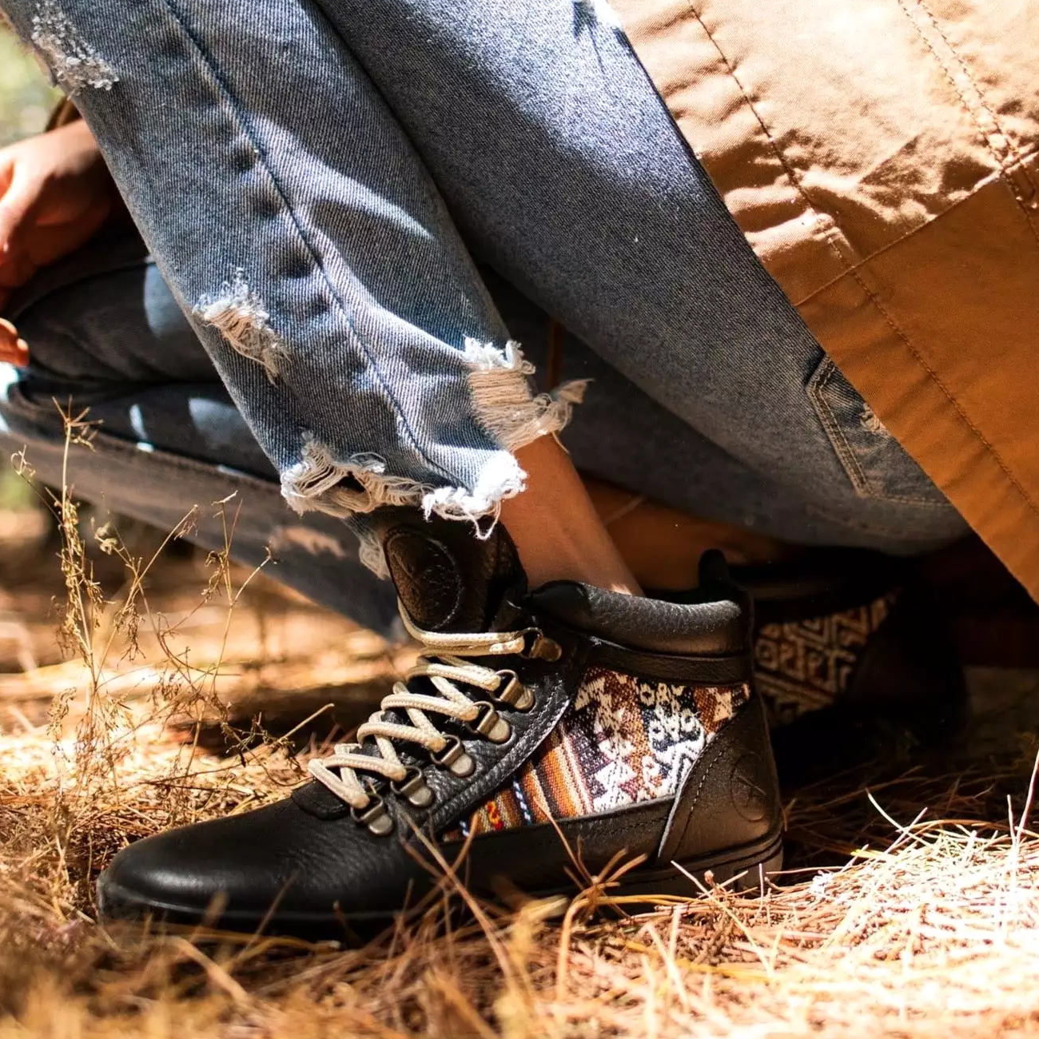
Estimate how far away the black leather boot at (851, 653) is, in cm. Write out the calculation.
Edge pixels: (833, 549), (885, 761)
Actual size ≈ 27.5 cm
Size in pixels = √((885 - 833)² + (761 - 549)²) = 218 px
Focal length ≈ 1170 px
Distance from the camera = focal length · actual size / size in pixels = 1170 · 27.5 / 218 = 147.6 cm
